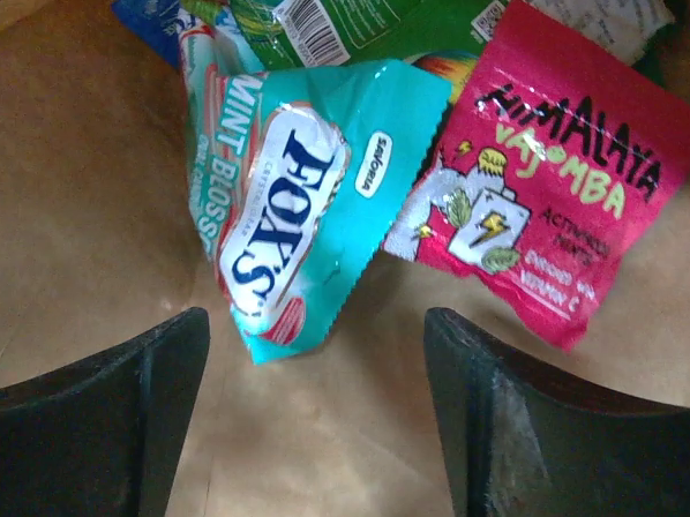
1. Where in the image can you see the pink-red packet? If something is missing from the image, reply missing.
(x=537, y=204)
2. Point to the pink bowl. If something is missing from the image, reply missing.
missing
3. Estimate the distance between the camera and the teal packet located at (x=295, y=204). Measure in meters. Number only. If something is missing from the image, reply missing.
0.170
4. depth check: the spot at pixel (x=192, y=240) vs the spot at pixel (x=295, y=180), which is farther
spot at pixel (x=192, y=240)
